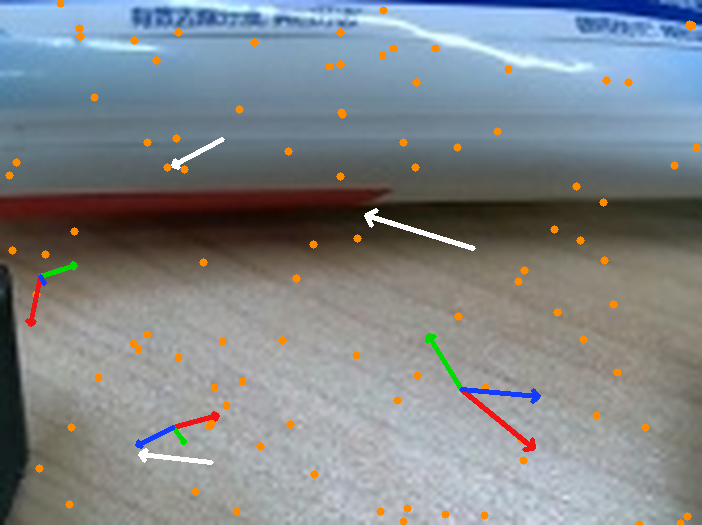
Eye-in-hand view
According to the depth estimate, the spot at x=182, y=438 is 10.4 centimetres from the camera.
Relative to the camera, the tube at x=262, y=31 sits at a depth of 9.8 centimetres.
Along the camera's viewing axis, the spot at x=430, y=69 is 10.1 centimetres out.
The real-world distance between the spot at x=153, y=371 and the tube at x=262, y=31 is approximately 4.2 centimetres.
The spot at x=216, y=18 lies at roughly 9.7 centimetres from the camera.
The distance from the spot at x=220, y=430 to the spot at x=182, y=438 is 0.4 centimetres.
